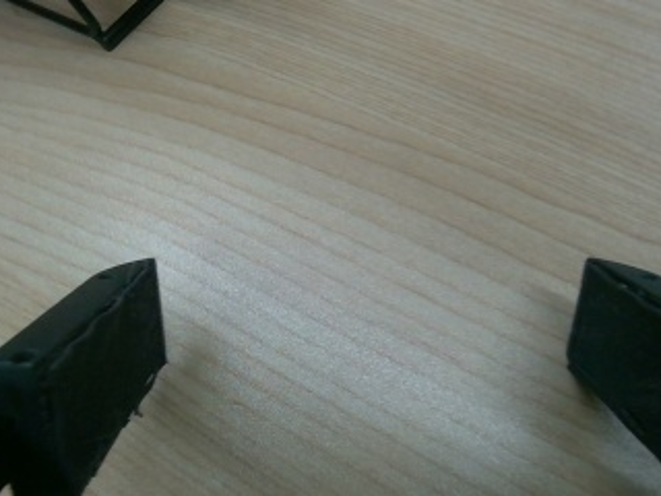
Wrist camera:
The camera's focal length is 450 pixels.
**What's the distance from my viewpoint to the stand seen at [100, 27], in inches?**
6.2

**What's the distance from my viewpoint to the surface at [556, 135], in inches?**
5.3

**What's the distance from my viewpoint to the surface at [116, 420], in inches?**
2.8

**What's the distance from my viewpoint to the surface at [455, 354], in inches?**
4.4

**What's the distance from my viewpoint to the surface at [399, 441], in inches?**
4.1

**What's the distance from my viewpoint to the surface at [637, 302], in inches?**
2.9

